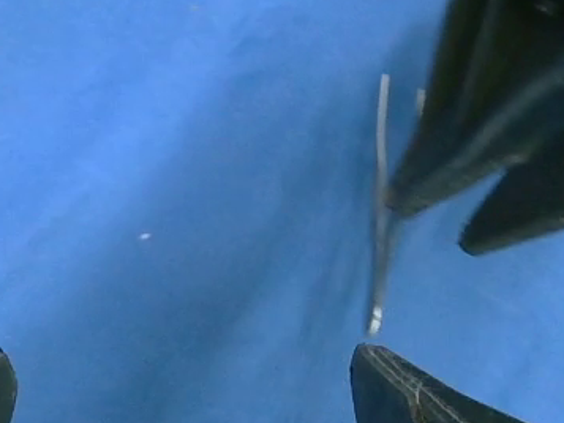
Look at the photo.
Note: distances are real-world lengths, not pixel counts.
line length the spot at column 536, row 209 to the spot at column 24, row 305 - 174 mm
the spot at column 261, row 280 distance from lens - 237 mm
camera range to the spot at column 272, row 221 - 245 mm
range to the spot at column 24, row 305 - 201 mm
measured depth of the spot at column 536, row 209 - 215 mm
